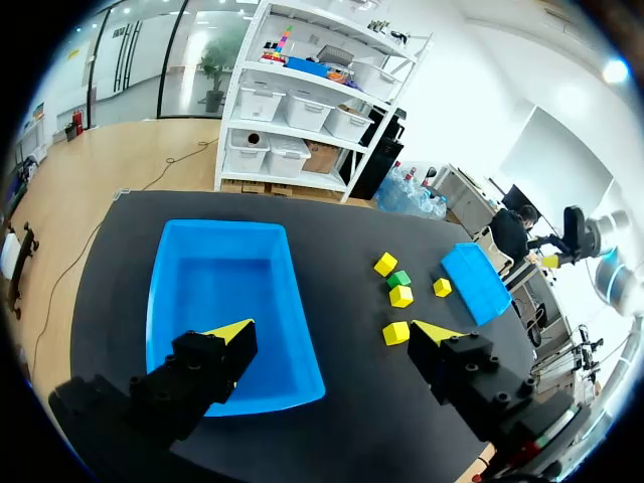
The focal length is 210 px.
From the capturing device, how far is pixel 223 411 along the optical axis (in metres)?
0.123

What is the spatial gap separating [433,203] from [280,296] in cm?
191.8

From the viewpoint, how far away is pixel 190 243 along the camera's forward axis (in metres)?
0.249

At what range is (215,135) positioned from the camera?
1.937 m

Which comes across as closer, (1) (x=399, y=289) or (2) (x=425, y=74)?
(1) (x=399, y=289)

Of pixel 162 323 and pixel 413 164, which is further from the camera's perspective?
pixel 413 164

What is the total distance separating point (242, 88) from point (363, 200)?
154.7 centimetres

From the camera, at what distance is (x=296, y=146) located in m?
1.472

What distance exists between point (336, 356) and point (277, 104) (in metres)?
1.424

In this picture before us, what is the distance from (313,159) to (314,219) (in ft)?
4.596

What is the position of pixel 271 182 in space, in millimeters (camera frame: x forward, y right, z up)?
(1642, -500, 523)

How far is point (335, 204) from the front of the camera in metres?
0.512

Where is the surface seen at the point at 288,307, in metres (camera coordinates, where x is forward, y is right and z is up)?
(0.243, -0.052, -0.073)

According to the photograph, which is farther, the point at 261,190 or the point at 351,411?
the point at 261,190

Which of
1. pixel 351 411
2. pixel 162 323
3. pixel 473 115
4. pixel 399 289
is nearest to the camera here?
pixel 162 323

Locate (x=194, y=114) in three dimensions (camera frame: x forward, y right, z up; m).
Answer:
(2.017, -1.871, 1.801)

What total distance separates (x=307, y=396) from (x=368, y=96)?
157.8 centimetres

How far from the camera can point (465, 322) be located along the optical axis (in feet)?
1.382

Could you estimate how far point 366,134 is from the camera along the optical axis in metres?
1.634

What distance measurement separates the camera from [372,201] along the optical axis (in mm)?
2157

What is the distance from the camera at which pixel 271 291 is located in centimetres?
29.4

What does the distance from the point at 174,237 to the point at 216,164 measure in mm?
1339

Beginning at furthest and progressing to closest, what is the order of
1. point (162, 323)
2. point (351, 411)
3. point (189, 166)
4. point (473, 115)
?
point (473, 115) > point (189, 166) > point (351, 411) > point (162, 323)
